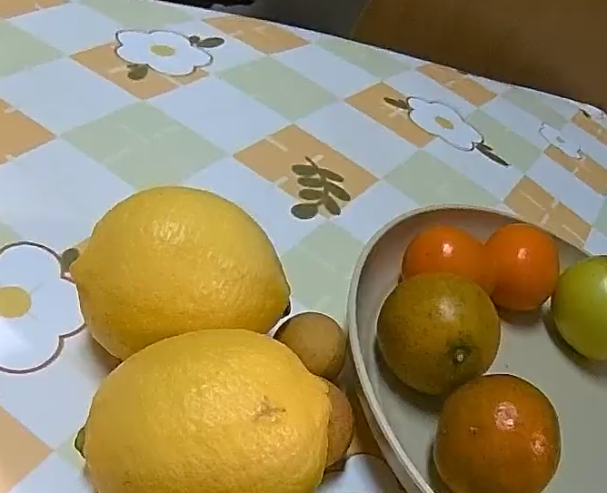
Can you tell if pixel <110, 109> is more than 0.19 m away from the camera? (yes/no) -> yes
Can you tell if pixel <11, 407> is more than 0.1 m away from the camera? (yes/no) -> yes
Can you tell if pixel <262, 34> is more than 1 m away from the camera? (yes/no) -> no
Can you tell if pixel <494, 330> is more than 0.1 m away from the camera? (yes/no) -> yes
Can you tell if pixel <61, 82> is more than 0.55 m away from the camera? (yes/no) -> no
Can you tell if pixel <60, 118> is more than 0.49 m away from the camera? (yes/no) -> no
